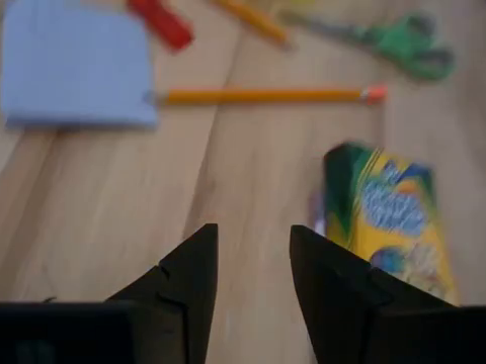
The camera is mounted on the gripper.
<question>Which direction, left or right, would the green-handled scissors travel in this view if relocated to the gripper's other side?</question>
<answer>Left</answer>
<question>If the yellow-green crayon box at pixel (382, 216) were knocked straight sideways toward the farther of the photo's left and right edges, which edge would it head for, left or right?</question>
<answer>Left</answer>
